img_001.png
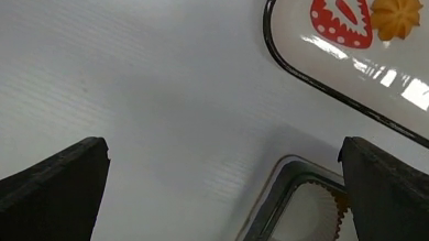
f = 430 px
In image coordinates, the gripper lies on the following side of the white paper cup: left.
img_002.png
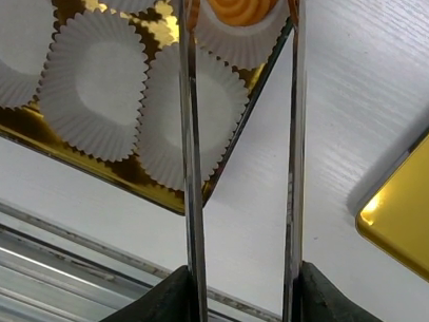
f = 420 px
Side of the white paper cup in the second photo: left.
